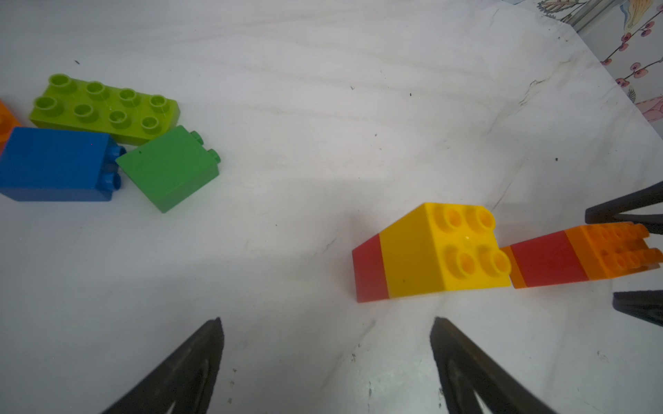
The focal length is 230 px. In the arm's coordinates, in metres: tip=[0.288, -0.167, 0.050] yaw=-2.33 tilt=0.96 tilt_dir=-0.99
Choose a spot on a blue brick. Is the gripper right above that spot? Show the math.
Blue brick: pixel (56, 166)
Where the gripper would land: (306, 330)
Error right in the picture ≈ -0.129 m
Error up in the picture ≈ 0.068 m
Picture right, in the arm's axes = (cos(yaw), sin(yaw)) = (cos(-2.33), sin(-2.33)) = (-0.688, -0.725)
Picture up, in the arm's axes = (-sin(yaw), cos(yaw)) = (0.725, -0.688)
Move = error right × picture right + error up × picture up = -0.129 × (-0.688, -0.725) + 0.068 × (0.725, -0.688) = (0.138, 0.047) m
New position = tip + move = (0.288, -0.167) + (0.138, 0.047) = (0.426, -0.120) m
Length of the move = √(0.138² + 0.047²) = 0.146 m
Lined up (within 0.02 m)? 0.146 ≥ 0.02, so no
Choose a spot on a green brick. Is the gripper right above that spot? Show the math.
Green brick: pixel (169, 166)
Where the gripper would land: (306, 330)
Error right in the picture ≈ -0.083 m
Error up in the picture ≈ 0.077 m
Picture right, in the arm's axes = (cos(yaw), sin(yaw)) = (cos(-2.33), sin(-2.33)) = (-0.688, -0.725)
Picture up, in the arm's axes = (-sin(yaw), cos(yaw)) = (0.725, -0.688)
Move = error right × picture right + error up × picture up = -0.083 × (-0.688, -0.725) + 0.077 × (0.725, -0.688) = (0.113, 0.007) m
New position = tip + move = (0.288, -0.167) + (0.113, 0.007) = (0.401, -0.160) m
Length of the move = √(0.113² + 0.007²) = 0.113 m
Lined up (within 0.02 m)? 0.113 ≥ 0.02, so no
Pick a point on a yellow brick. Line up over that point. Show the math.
Yellow brick: pixel (440, 252)
Where the gripper would land: (306, 330)
Error right in the picture ≈ 0.032 m
Error up in the picture ≈ 0.025 m
Picture right, in the arm's axes = (cos(yaw), sin(yaw)) = (cos(-2.33), sin(-2.33)) = (-0.688, -0.725)
Picture up, in the arm's axes = (-sin(yaw), cos(yaw)) = (0.725, -0.688)
Move = error right × picture right + error up × picture up = 0.032 × (-0.688, -0.725) + 0.025 × (0.725, -0.688) = (-0.004, -0.040) m
New position = tip + move = (0.288, -0.167) + (-0.004, -0.040) = (0.284, -0.207) m
Length of the move = √((-0.004)² + (-0.040)²) = 0.040 m
Lined up before moving (within 0.02 m)? 0.040 ≥ 0.02, so no
